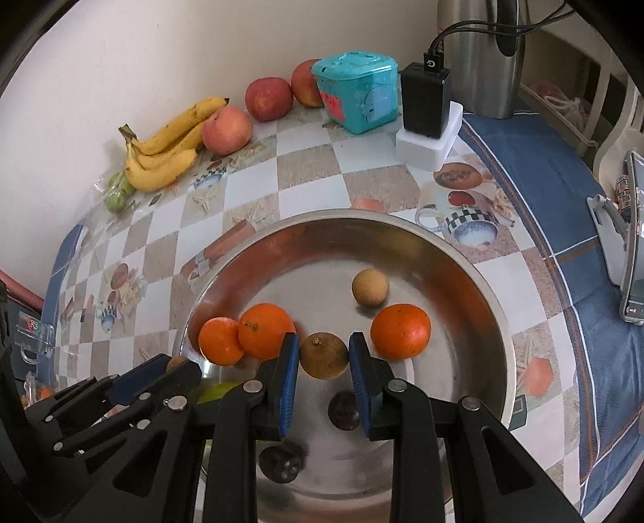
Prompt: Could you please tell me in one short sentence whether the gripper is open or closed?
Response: The gripper is open, with a gap between its two jaws.

Prompt: Can you tell if the spot at (464, 202) is closer to the camera than the spot at (146, 195)?
Response: yes

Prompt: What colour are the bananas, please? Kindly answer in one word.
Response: Yellow

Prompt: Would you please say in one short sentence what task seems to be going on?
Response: The gripper seems to be reaching into a metal bowl to pick up or place fruit.

Prompt: Distance of the bowl at (346, 215) relative to the small tan fruit at (369, 287) in millimeters? Tell me briefly.
Response: That's roughly 53 mm.

